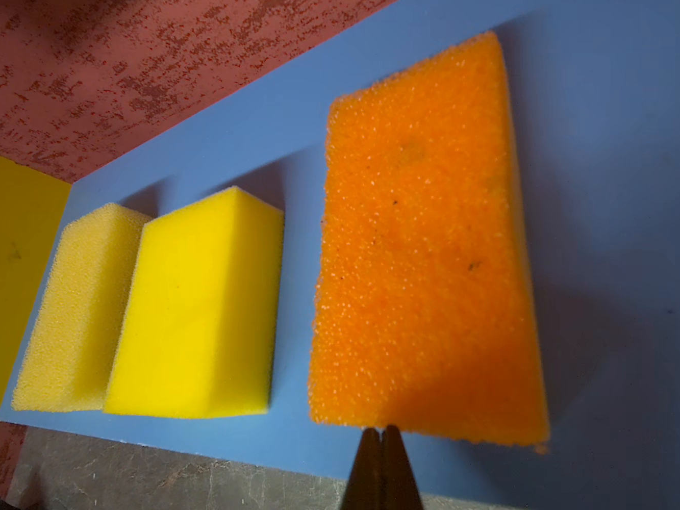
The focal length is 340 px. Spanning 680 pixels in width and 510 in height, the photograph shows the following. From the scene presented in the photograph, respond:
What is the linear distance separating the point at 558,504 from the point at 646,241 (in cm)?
6.8

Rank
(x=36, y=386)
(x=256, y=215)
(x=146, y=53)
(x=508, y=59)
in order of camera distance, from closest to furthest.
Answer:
1. (x=508, y=59)
2. (x=256, y=215)
3. (x=36, y=386)
4. (x=146, y=53)

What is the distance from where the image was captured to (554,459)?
0.278 ft

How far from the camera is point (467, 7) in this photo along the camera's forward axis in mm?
143

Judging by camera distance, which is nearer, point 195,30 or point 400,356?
point 400,356

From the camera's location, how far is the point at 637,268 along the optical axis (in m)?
0.084

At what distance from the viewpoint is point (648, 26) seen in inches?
3.88

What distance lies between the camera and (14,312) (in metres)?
0.322

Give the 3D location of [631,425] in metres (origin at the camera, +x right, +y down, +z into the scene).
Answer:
(0.071, 0.039, 0.077)

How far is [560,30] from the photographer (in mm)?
115

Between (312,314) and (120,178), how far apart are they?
24.6cm

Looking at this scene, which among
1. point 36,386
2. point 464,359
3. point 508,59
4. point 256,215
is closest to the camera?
point 464,359

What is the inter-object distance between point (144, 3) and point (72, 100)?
0.196 meters

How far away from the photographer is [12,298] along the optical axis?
32.3 centimetres

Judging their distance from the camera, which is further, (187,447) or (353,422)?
(187,447)

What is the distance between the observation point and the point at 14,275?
326 millimetres

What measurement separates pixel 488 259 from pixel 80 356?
214mm

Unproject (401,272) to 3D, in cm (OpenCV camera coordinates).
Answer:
(1.9, 0.5, 10.5)

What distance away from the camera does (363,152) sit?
12.9 cm

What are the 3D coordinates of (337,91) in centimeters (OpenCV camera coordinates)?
(0.0, -7.9, 17.7)

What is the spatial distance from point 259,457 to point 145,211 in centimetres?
19.0

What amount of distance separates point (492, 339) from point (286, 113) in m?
0.162

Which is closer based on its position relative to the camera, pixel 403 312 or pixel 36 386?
pixel 403 312
